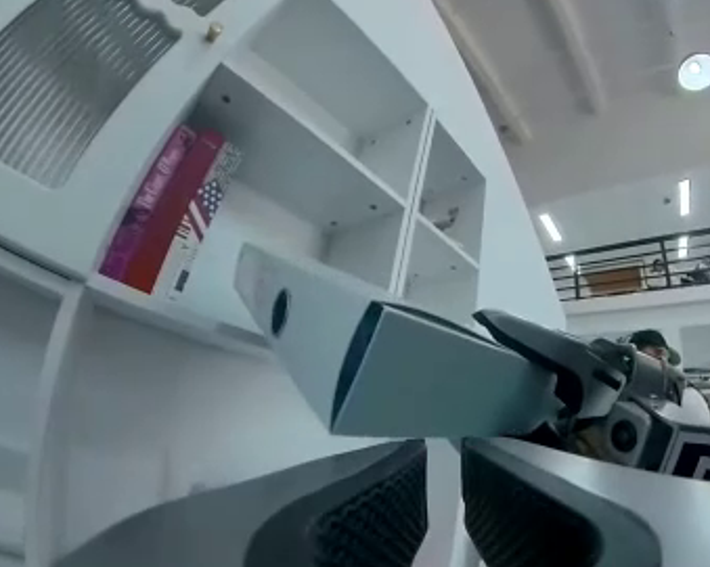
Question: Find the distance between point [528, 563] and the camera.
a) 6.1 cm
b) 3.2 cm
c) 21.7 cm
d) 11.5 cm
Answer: a) 6.1 cm

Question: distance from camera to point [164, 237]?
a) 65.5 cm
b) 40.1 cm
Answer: b) 40.1 cm

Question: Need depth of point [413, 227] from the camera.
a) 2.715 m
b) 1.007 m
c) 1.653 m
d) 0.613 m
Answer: d) 0.613 m

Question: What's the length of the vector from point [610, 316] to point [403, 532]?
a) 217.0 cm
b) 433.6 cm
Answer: b) 433.6 cm

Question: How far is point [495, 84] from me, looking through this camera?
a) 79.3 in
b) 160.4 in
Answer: b) 160.4 in

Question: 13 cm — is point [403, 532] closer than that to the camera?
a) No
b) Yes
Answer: b) Yes

